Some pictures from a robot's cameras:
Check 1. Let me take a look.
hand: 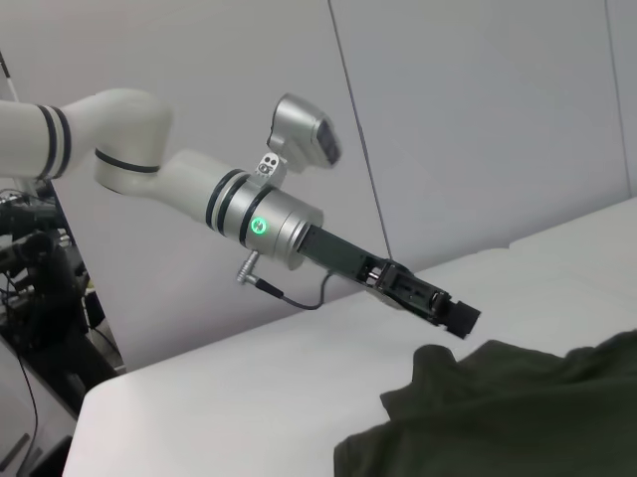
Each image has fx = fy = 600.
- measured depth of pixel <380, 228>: 34 inches
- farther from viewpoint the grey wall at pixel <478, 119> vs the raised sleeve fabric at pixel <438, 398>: the grey wall
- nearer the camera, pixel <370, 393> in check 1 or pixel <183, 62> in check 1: pixel <370, 393> in check 1
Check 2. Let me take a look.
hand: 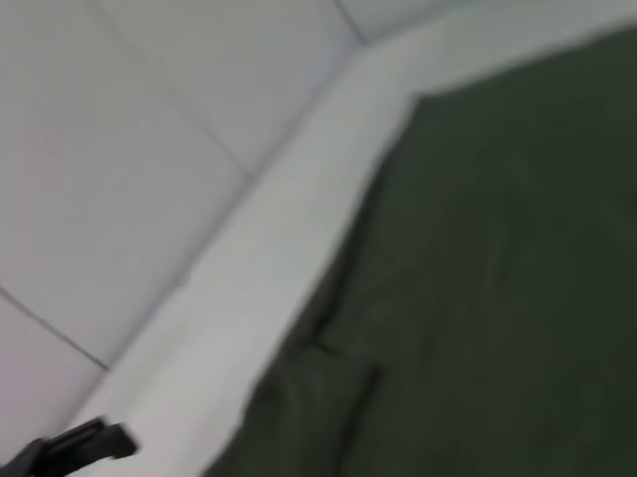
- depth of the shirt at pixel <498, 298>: 18 inches
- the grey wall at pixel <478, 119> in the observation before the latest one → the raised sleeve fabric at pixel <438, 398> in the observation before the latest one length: 18 inches
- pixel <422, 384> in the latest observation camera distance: 17 inches
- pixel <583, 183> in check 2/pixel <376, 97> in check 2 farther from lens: pixel <376, 97> in check 2
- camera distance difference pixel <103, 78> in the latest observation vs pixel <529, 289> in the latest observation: 17 inches
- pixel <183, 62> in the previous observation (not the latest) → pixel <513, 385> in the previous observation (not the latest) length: 21 inches
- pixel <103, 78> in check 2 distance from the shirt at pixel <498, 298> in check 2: 27 inches
